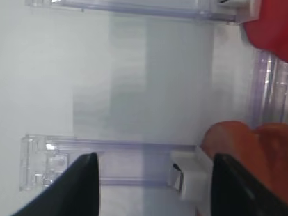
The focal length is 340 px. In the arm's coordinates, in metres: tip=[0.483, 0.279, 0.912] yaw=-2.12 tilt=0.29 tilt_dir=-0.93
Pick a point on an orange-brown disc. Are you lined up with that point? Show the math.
Orange-brown disc: pixel (285, 174)
Where the gripper would land: (133, 107)
Offset right in the image ≈ 0.089 m
Offset up in the image ≈ -0.035 m
Image right, in the arm's axes = (cos(yaw), sin(yaw)) = (cos(-2.12), sin(-2.12)) = (-0.522, -0.853)
Image up, in the arm's axes = (-sin(yaw), cos(yaw)) = (0.853, -0.522)
Move = offset right × image right + offset up × image up = 0.089 × (-0.522, -0.853) + (-0.035) × (0.853, -0.522) = (-0.076, -0.058) m
Goal = tip + move = (0.483, 0.279) + (-0.076, -0.058) = (0.407, 0.221) m
Distance to move = √((-0.076)² + (-0.058)²) = 0.096 m
Lined up (within 0.02 m)? 0.096 ≥ 0.02, so no
